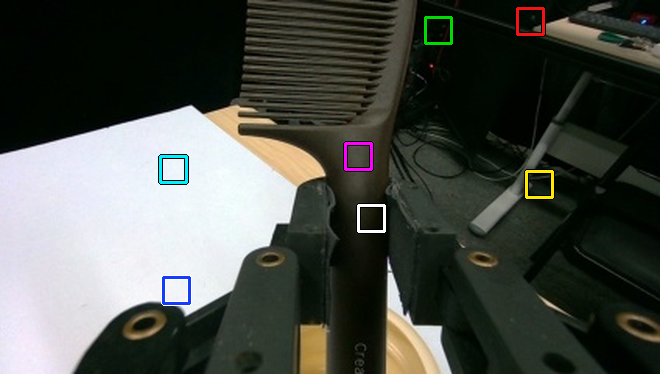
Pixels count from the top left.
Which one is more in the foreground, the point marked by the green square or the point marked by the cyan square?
the point marked by the cyan square
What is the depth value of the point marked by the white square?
approximately 8.6 centimeters
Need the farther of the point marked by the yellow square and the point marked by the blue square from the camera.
the point marked by the yellow square
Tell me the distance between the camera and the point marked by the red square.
approximately 118.0 centimeters
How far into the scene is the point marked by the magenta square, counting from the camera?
approximately 8.4 centimeters
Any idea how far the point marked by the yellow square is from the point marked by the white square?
approximately 182.5 centimeters
